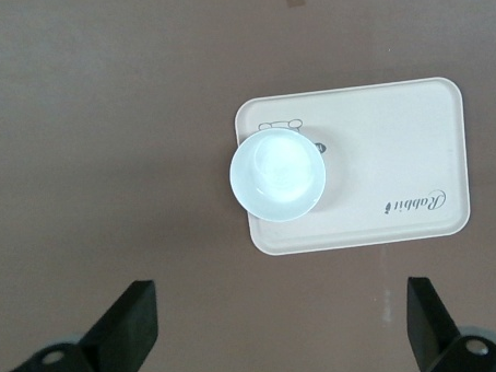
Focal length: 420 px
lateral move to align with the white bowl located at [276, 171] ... 3.5 centimeters left
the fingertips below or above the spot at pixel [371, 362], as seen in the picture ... above
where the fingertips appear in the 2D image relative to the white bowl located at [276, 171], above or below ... below
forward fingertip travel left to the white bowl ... 40.1 centimeters
